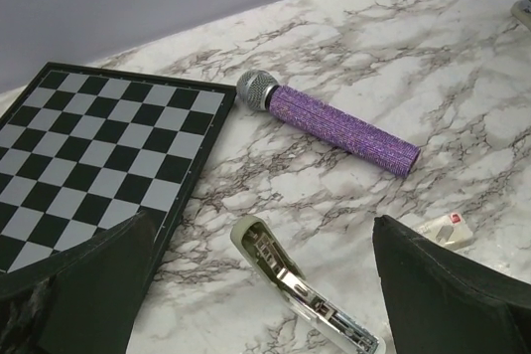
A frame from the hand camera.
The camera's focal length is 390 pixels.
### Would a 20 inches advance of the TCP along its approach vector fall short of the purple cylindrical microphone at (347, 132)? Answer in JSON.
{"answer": false}

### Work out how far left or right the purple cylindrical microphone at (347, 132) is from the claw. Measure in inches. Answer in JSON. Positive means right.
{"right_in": 3.3}

